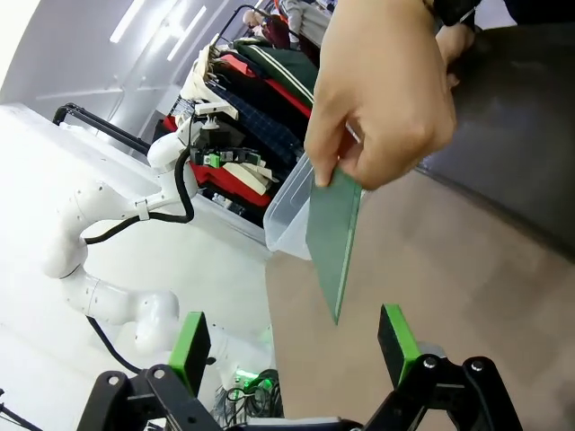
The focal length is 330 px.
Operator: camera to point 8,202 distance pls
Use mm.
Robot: around 1585 mm
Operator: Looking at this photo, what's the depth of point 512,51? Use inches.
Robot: around 12.8 in
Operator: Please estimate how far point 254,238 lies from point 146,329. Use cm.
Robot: around 144.6 cm
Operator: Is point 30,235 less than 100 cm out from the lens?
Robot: no
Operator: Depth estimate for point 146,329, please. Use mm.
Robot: around 743 mm
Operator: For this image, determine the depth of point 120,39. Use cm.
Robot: around 259.2 cm
